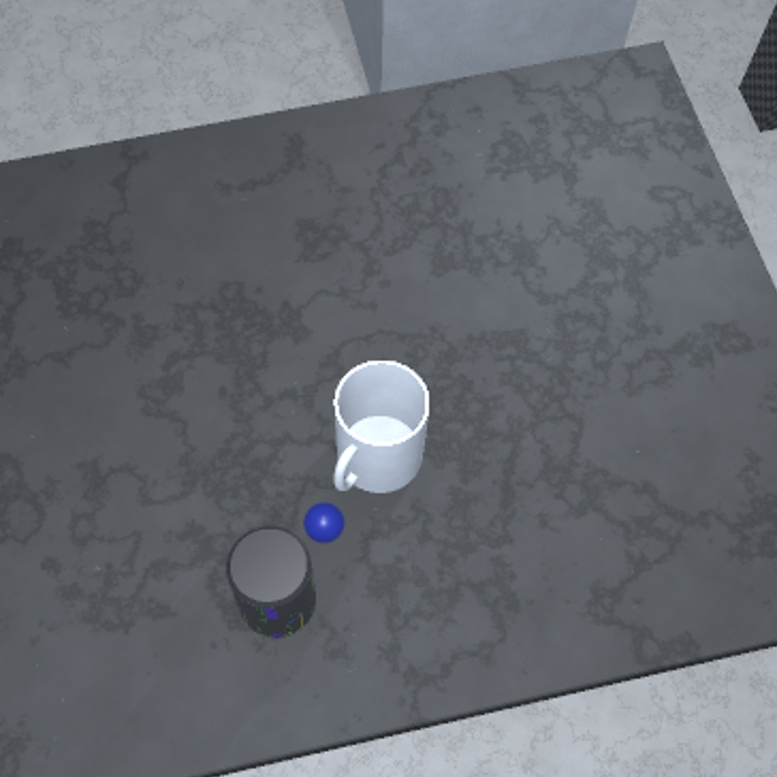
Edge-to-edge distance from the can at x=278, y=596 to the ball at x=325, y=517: 28 millimetres
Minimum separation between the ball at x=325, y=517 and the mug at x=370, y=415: 15 millimetres
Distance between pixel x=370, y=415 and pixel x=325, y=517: 135 millimetres
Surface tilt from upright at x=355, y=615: 90°
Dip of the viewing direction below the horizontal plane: 63°
